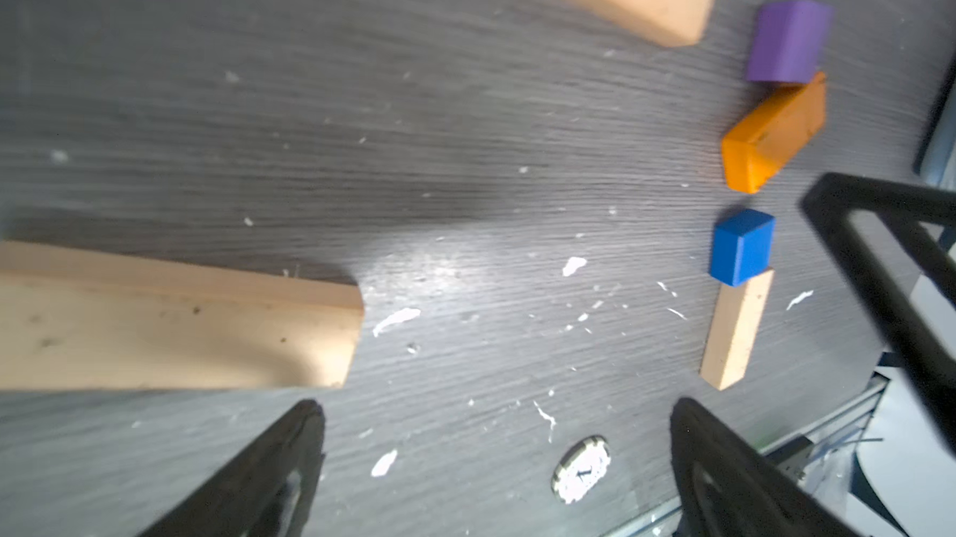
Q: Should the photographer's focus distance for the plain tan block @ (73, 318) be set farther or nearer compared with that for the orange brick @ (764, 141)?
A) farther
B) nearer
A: B
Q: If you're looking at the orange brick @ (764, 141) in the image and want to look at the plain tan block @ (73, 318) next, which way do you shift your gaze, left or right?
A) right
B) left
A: B
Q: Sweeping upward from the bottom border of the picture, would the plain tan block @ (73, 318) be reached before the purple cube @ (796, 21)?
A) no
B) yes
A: B
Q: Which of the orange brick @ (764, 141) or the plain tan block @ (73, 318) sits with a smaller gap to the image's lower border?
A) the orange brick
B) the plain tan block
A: B
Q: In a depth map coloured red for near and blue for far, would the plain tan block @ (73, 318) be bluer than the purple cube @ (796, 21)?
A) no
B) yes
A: A
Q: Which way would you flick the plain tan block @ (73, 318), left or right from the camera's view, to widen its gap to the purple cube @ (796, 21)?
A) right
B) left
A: B
